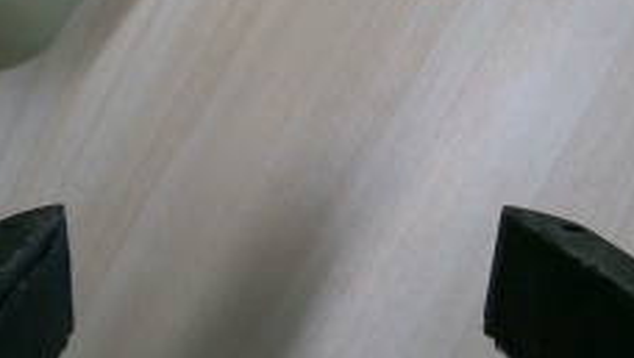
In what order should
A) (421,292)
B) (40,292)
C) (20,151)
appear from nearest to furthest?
(40,292) → (20,151) → (421,292)

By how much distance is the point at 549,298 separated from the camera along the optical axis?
88 mm

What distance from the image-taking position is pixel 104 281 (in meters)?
0.13

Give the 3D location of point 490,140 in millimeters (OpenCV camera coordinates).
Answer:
(41, -9, 154)

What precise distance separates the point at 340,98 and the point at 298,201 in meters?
0.03

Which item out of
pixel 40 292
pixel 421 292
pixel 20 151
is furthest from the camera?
pixel 421 292

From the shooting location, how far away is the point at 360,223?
146 millimetres

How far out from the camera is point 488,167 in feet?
0.50

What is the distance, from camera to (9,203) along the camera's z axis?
12.8 centimetres

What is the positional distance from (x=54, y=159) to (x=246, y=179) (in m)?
0.04

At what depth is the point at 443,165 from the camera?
0.15 m

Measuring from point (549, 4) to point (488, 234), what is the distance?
2.29 inches

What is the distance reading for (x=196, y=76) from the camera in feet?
0.46

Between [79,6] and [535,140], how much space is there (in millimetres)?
113

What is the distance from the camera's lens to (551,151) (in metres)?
0.16

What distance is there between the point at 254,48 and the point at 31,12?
5.0 centimetres

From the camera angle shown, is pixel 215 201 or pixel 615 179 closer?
pixel 215 201

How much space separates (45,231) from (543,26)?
0.421 ft

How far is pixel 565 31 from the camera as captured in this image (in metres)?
0.16

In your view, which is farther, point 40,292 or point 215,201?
point 215,201

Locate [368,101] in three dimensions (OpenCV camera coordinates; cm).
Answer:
(1.2, -1.8, 14.8)

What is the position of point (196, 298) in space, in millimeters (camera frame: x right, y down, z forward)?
(-28, 28, 137)
